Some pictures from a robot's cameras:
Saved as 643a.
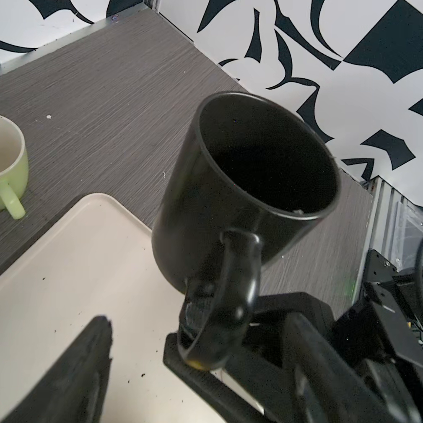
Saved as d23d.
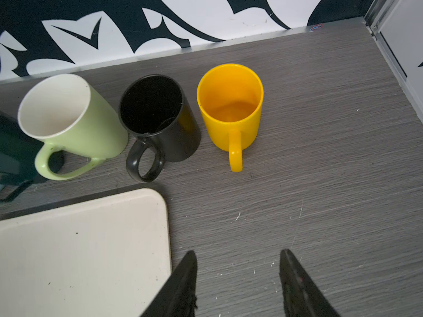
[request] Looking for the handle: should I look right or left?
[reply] left
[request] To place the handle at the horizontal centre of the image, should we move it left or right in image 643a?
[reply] right
